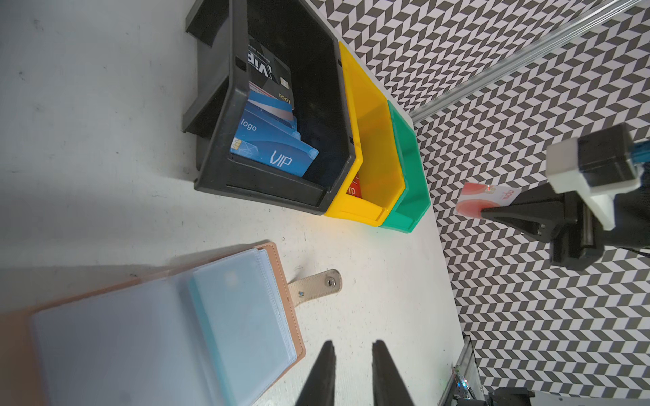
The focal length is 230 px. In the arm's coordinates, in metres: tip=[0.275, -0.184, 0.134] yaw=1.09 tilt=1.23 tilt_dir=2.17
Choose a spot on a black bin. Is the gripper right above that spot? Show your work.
Black bin: at (266, 185)
Going straight down, the gripper lands at: (212, 349)
Gap right in the image ≈ -0.005 m (as if seen from straight overhead; perspective puts the point's pixel right of the landing spot)
Gap up in the image ≈ 0.108 m
Image right, in the arm's axes = (cos(yaw), sin(yaw)) = (cos(1.09), sin(1.09)) = (0.462, 0.887)
Image up, in the arm's axes = (-sin(yaw), cos(yaw)) = (-0.887, 0.462)
Move = gap right × image right + gap up × image up = -0.005 × (0.462, 0.887) + 0.108 × (-0.887, 0.462) = (-0.098, 0.045) m
Target = tip + move = (0.275, -0.184) + (-0.098, 0.045) = (0.177, -0.139) m
Length of the move = √((-0.098)² + 0.045²) = 0.108 m
Lined up (within 0.02 m)? 0.108 ≥ 0.02, so no
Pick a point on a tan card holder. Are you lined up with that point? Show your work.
Tan card holder: at (158, 326)
Going straight down, the gripper lands at: (212, 349)
Gap right in the image ≈ -0.035 m
Gap up in the image ≈ 0.011 m
Image right, in the arm's axes = (cos(yaw), sin(yaw)) = (cos(1.09), sin(1.09)) = (0.462, 0.887)
Image up, in the arm's axes = (-sin(yaw), cos(yaw)) = (-0.887, 0.462)
Move = gap right × image right + gap up × image up = -0.035 × (0.462, 0.887) + 0.011 × (-0.887, 0.462) = (-0.026, -0.026) m
Target = tip + move = (0.275, -0.184) + (-0.026, -0.026) = (0.249, -0.210) m
Length of the move = √((-0.026)² + (-0.026)²) = 0.037 m
Lined up (within 0.02 m)? 0.037 ≥ 0.02, so no
